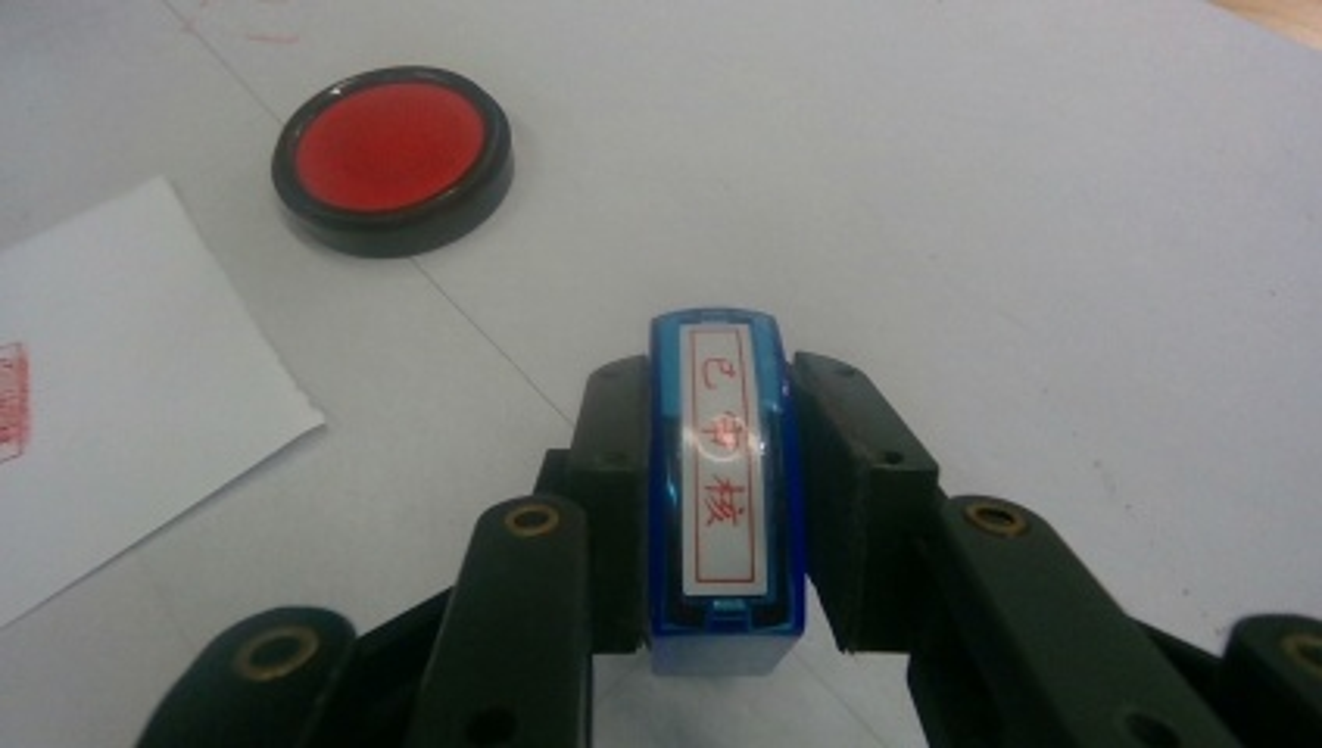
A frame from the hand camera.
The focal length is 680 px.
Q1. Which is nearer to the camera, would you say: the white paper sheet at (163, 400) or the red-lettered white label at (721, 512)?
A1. the red-lettered white label

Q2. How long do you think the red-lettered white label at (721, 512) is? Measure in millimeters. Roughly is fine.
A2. 37 mm

